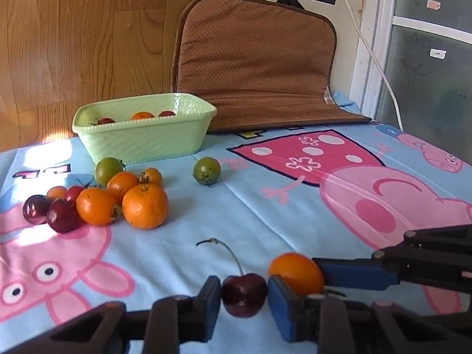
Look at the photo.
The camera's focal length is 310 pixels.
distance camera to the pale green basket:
0.308 metres
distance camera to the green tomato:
0.288 metres
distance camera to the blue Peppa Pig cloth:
0.311 metres
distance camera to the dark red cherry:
0.139 metres
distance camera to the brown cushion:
0.546 metres
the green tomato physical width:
0.027 metres
